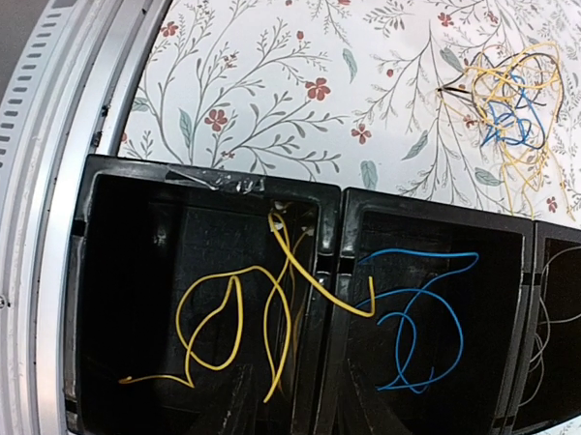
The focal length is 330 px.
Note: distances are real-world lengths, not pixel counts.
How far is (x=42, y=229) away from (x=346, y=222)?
213mm

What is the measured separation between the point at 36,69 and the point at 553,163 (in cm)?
49.0

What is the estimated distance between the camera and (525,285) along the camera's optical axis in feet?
0.499

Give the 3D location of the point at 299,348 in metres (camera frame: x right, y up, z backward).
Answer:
(0.004, -0.058, -0.137)

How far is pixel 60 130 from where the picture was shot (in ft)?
0.664

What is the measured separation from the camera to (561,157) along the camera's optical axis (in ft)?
0.851

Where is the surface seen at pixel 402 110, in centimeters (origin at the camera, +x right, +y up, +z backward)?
(8.7, 8.3, -23.8)

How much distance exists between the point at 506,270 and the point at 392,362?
103 mm

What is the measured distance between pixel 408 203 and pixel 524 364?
0.412 feet

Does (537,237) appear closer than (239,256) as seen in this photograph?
Yes

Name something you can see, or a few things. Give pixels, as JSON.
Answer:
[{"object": "loose yellow cable", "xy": [239, 323]}, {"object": "blue cable", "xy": [425, 328]}]

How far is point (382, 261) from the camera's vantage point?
219 millimetres

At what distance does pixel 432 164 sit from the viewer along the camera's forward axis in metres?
0.236

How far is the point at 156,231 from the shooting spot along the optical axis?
20.3 centimetres

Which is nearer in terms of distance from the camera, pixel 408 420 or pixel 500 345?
pixel 500 345

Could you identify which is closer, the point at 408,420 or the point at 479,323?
the point at 479,323

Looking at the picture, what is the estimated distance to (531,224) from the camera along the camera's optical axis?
0.156 m

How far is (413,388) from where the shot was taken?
0.213 metres
